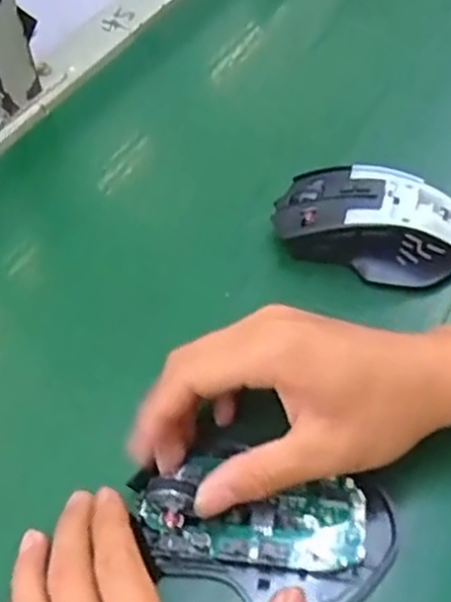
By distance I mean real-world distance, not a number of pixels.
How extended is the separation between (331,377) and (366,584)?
9.1 centimetres

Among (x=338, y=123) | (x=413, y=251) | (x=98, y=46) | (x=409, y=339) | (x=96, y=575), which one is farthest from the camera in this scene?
(x=338, y=123)

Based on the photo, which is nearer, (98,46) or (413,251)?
(413,251)

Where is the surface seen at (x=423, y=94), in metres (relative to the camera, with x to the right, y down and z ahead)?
(0.429, -0.448, 1.499)

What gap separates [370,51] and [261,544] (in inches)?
48.10

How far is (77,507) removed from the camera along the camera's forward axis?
314 millimetres

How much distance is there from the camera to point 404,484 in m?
0.33

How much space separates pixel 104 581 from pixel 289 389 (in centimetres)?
10.4

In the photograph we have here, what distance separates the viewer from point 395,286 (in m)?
0.40

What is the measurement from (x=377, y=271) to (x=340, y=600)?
0.18 m

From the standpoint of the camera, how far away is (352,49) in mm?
1318

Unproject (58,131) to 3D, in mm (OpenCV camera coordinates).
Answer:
(-143, -145, 584)

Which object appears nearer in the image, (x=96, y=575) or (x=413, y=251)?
(x=96, y=575)

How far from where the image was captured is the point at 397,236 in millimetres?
387

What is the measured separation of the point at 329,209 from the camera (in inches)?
15.92

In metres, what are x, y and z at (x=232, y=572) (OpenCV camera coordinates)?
(0.003, 0.118, 0.309)

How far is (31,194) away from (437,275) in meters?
0.35

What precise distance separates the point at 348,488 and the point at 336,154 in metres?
1.27

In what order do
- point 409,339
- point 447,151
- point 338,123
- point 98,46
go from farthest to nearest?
point 447,151 → point 338,123 → point 98,46 → point 409,339

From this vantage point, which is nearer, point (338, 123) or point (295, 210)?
point (295, 210)

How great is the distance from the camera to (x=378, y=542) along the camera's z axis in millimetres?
314

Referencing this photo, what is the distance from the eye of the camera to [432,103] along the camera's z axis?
1.52 meters

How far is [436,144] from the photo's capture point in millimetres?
1598
